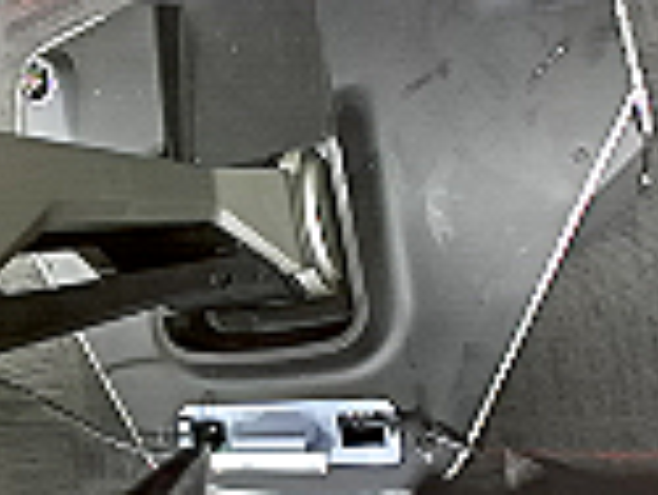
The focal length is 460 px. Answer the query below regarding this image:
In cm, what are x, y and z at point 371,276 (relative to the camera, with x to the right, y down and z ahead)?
(3.6, 2.5, 40.3)

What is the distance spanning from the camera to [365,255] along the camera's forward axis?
1.325 feet

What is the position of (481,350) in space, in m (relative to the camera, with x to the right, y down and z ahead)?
(0.122, 0.083, 0.383)

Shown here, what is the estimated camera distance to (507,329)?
1.239 feet

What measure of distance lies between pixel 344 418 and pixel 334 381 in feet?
0.107

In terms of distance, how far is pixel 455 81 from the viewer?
398 millimetres

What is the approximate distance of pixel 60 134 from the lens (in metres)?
0.533

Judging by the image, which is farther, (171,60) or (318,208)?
(171,60)

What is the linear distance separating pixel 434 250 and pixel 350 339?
0.103 meters

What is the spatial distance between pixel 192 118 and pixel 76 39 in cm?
19.3

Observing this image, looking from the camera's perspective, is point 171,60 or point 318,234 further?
point 171,60

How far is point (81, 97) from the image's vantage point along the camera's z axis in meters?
0.529

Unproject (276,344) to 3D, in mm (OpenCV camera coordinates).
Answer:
(-48, 89, 416)

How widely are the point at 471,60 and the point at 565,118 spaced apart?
0.290 feet

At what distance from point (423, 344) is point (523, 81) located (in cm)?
22.8

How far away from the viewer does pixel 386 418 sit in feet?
1.299

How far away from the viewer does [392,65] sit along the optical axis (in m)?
0.415

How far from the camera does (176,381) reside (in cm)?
46.3

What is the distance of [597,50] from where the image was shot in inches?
14.51

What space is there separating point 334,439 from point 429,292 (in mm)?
155
